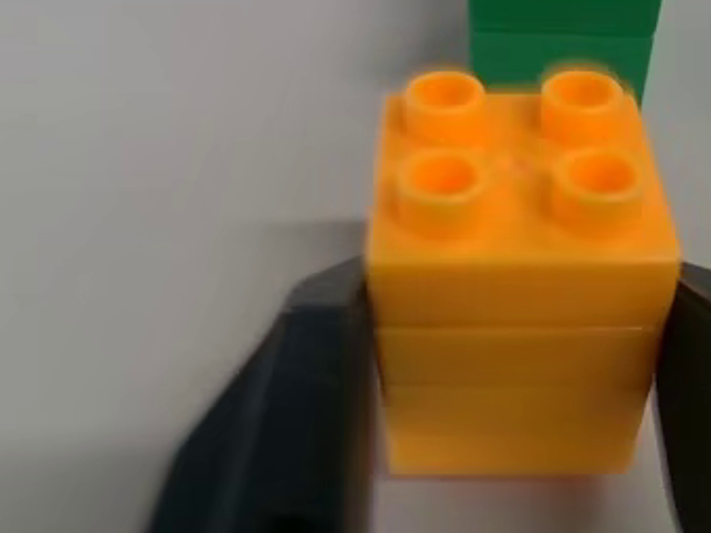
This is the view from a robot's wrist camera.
Prompt: Pixel (644, 49) and pixel (615, 105): which one is nearer to the camera? Tell me briefly.
Response: Pixel (615, 105) sits closer.

Prompt: Along the viewing direction, how far away is pixel (630, 531)? Tell me briefly.
Response: 9.1 cm.

Prompt: How far off is pixel (464, 494) from pixel (449, 368)? Tell me briefly.
Response: Estimated: 1.5 cm.

Prompt: i need the depth for pixel (449, 368)
Tell me briefly.
Response: Close to 9.6 cm.

Prompt: Find the distance between pixel (630, 531) and pixel (615, 105). Tell me briefly.
Response: Somewhere around 4.8 cm.

